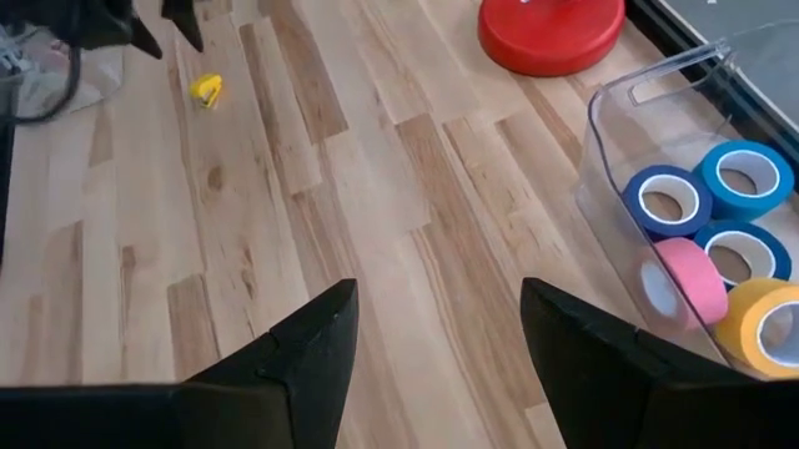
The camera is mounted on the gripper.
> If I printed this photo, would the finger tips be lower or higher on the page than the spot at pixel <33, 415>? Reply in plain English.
In the photo, the finger tips appear higher than the spot at pixel <33, 415>.
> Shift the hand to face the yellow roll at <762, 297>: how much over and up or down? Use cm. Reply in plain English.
Move the gripper 21.1 cm to the right and 7.5 cm down.
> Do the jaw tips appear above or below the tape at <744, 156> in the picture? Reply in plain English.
In the picture, the jaw tips are below the tape at <744, 156>.
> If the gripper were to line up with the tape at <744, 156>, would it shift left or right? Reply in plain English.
It's right for the tape at <744, 156>.
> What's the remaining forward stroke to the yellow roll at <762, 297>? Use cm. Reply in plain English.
That'd be 12.3 cm.
